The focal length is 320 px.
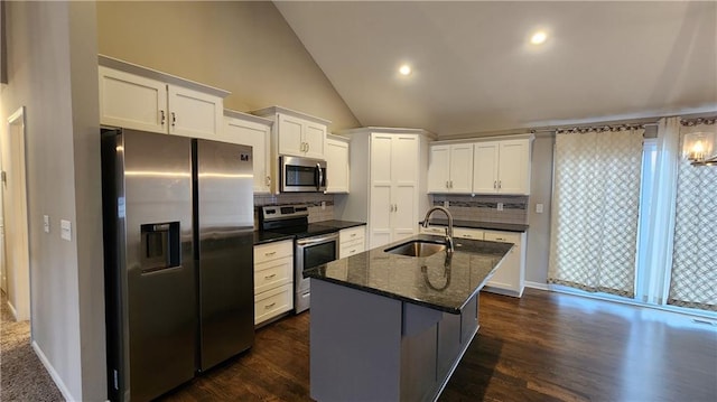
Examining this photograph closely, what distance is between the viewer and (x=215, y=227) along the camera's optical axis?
7.55 ft

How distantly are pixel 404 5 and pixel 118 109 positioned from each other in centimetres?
271

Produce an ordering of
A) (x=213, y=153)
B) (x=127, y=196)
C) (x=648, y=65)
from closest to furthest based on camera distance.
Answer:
1. (x=127, y=196)
2. (x=213, y=153)
3. (x=648, y=65)

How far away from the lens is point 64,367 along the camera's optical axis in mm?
2072

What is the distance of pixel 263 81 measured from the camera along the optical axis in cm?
372

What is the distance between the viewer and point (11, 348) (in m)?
2.71

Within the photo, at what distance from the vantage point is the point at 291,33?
402cm

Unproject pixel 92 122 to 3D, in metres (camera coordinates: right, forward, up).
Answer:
(-1.52, 1.81, 0.45)

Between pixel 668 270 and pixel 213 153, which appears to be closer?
pixel 213 153

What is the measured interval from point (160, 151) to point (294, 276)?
1.87m

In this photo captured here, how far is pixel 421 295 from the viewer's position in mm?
1474

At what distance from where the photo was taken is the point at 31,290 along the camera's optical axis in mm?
2637

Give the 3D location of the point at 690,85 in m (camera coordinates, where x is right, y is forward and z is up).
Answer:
(3.41, 3.26, 1.19)

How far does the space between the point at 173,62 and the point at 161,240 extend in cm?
176

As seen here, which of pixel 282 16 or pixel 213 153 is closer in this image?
pixel 213 153

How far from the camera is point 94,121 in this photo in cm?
182

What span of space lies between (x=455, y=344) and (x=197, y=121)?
275 cm

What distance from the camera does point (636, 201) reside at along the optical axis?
3.78m

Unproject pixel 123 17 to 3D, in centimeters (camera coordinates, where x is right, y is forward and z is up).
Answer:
(-187, 252, 146)

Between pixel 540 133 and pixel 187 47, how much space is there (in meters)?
4.36

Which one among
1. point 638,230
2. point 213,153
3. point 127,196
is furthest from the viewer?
point 638,230

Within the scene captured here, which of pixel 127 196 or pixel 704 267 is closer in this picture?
pixel 127 196

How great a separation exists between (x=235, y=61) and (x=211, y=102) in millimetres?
969
